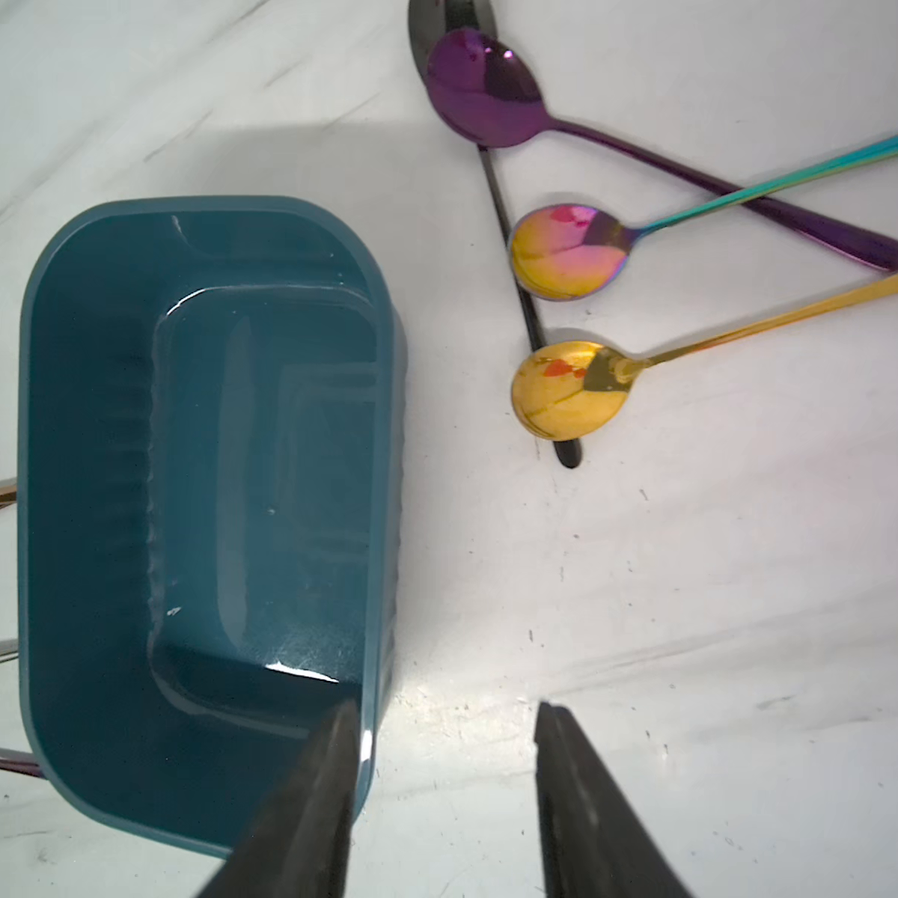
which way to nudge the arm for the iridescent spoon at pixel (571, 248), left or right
Right, as far as I can tell.
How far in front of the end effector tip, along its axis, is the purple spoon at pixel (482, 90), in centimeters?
19.1 centimeters more.
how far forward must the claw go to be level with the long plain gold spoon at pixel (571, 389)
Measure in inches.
5.3 inches more.
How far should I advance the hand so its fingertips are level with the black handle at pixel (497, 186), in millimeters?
195 millimeters in the pointing direction.
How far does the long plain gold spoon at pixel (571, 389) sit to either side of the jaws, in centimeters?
From here, 5.1 centimeters to the right.
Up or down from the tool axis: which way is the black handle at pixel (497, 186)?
Shift up.
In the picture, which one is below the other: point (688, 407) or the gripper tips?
In the picture, the gripper tips are below point (688, 407).
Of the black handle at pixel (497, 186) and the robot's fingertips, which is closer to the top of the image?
The black handle at pixel (497, 186) is closer to the top edge than the robot's fingertips.
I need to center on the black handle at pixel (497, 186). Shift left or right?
Looks like right.
